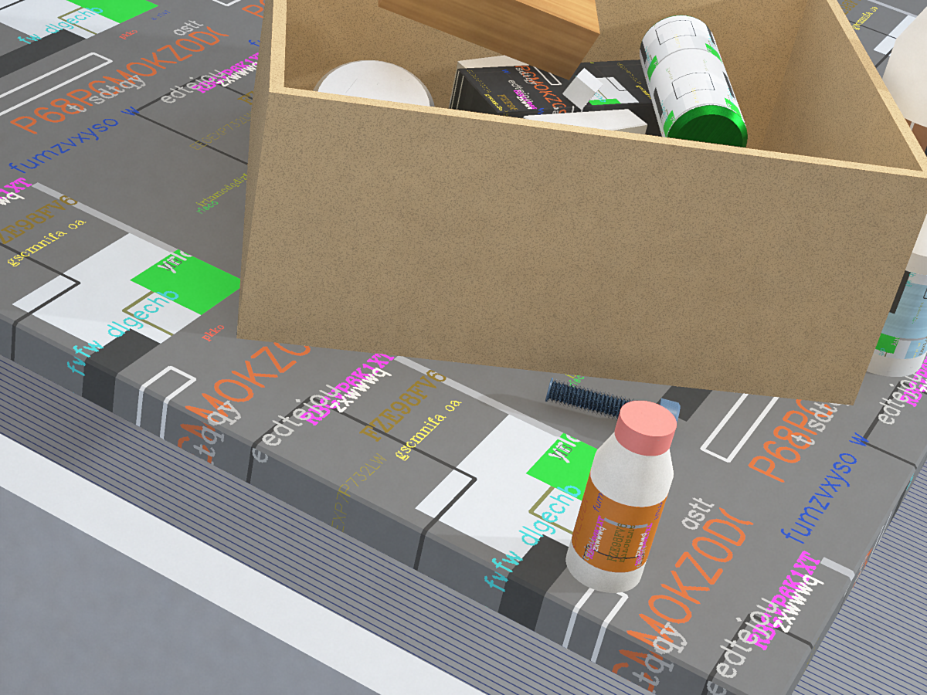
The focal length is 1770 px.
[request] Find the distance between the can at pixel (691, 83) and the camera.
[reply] ~114.9 cm
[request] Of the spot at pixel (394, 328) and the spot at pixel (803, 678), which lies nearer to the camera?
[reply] The spot at pixel (394, 328)
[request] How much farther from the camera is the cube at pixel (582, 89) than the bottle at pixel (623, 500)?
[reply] ~26.8 cm
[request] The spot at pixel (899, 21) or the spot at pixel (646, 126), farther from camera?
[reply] The spot at pixel (899, 21)
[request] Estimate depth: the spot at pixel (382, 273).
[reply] ~106.5 cm
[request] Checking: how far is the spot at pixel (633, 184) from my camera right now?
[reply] ~104.1 cm
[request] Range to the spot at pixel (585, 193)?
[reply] ~104.2 cm
